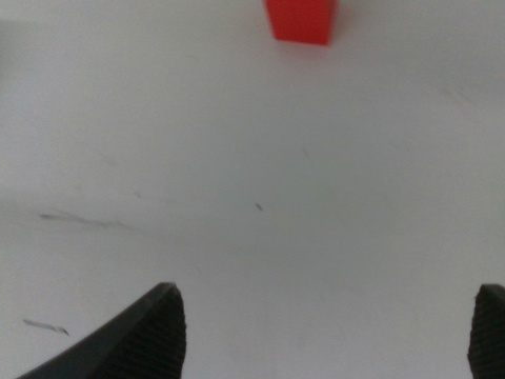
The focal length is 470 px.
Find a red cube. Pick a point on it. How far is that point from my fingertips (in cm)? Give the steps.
Where the fingertips would meet: pixel (325, 320), depth ≈ 11.9 cm
Red cube: pixel (301, 17), depth ≈ 40.6 cm
Ahead = object depth - fingertip depth = 40.6 - 11.9 = 28.7 cm
Right of the fingertips ≈ -0.3 cm
Down from the fingertips ≈ -18.1 cm
Distance = √(ahead² + right² + down²) = √(28.7² + (-0.3)² + (-18.1)²) = 33.9 cm
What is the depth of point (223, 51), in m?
0.451
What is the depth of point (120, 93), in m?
0.447
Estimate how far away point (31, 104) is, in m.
0.454
